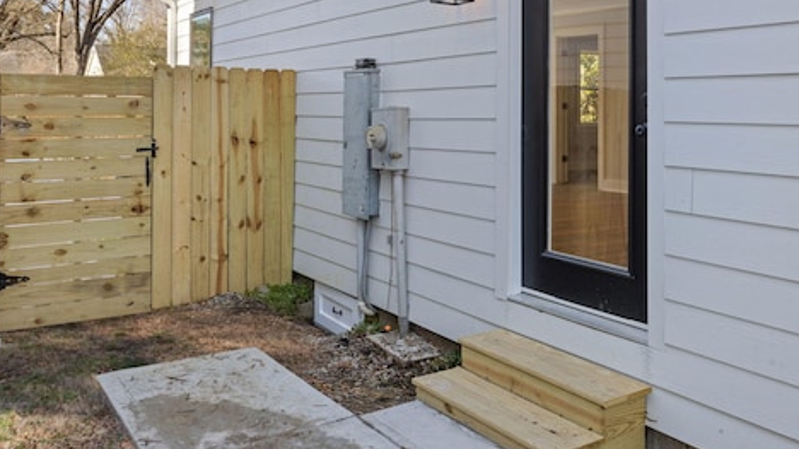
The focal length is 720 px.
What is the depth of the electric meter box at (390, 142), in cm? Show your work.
Opposite edges: (388, 106), (388, 171)
Physical size ≈ 35.9 cm
Size in the image = 171 − 106 = 65 px
Distance from the camera = focal length × physical size ÷ size in the image = 720 × 35.9 ÷ 65 = 397.7 cm
